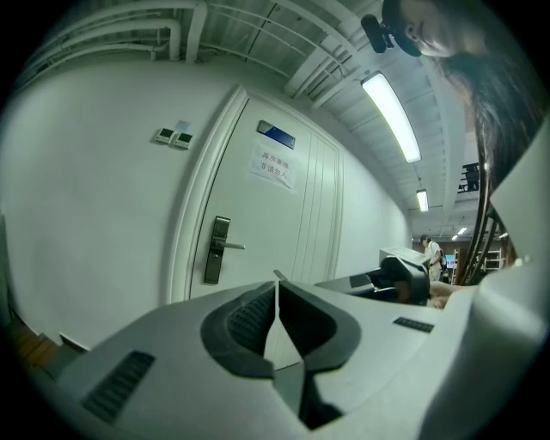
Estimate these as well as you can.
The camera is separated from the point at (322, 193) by 95.7 centimeters.
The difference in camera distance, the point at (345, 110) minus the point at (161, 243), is 68.7 centimeters.
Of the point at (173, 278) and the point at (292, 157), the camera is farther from the point at (292, 157).
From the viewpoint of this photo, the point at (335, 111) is 119.4 centimeters away.
